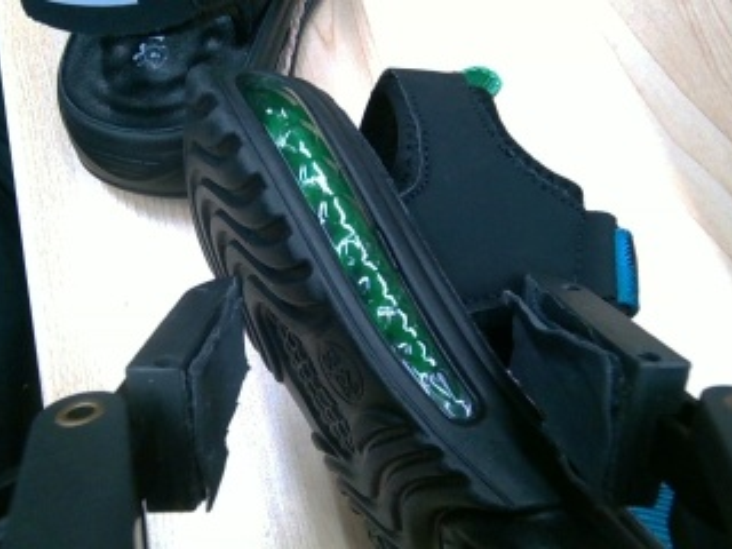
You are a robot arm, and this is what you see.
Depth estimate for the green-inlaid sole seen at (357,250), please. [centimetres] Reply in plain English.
The camera sees the green-inlaid sole seen at (357,250) at a depth of 7.9 cm.
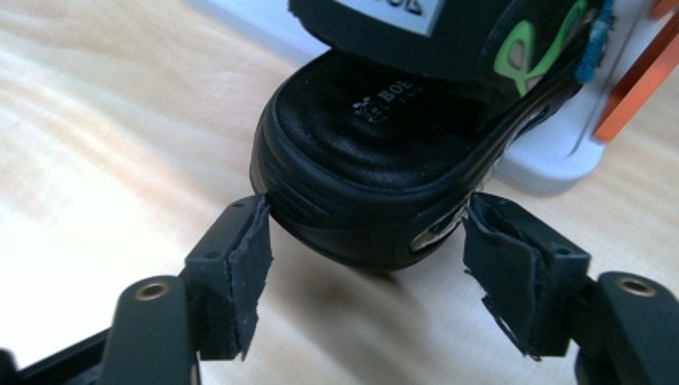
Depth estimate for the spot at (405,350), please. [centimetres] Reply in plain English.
The camera sees the spot at (405,350) at a depth of 11.5 cm.
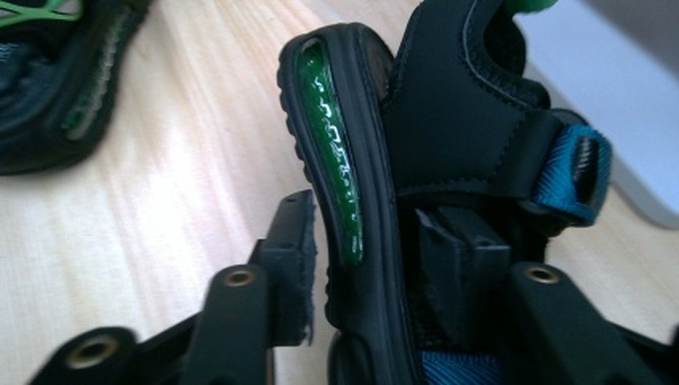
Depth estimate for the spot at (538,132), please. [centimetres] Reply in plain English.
The camera sees the spot at (538,132) at a depth of 8.5 cm.
